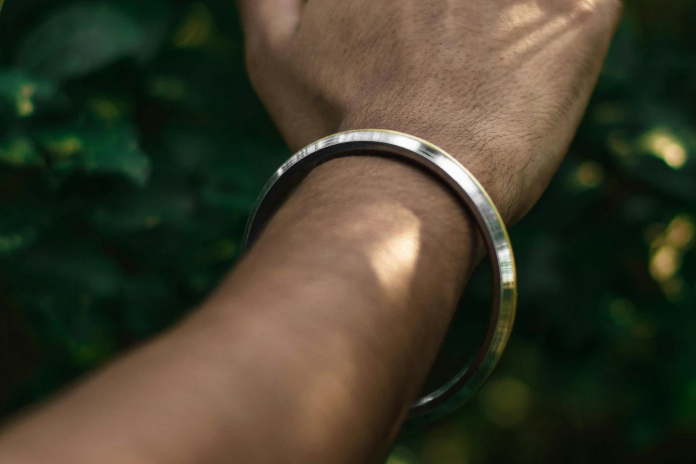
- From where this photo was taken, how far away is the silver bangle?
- 11.5 inches
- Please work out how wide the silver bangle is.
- 2.6 inches
